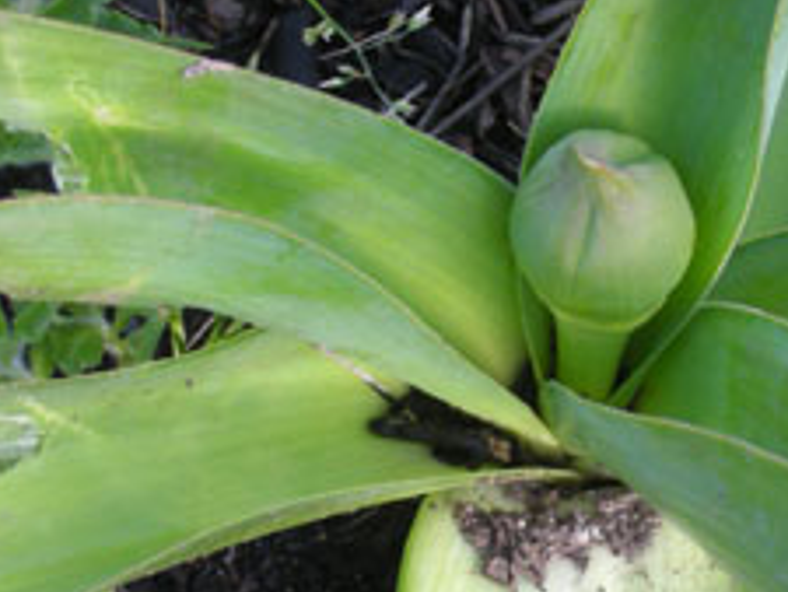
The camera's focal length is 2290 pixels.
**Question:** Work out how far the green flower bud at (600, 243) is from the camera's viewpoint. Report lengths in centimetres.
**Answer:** 44.0 cm

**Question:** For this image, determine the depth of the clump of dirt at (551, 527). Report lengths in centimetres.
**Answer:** 50.8 cm

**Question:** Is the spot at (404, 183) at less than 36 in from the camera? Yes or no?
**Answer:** yes

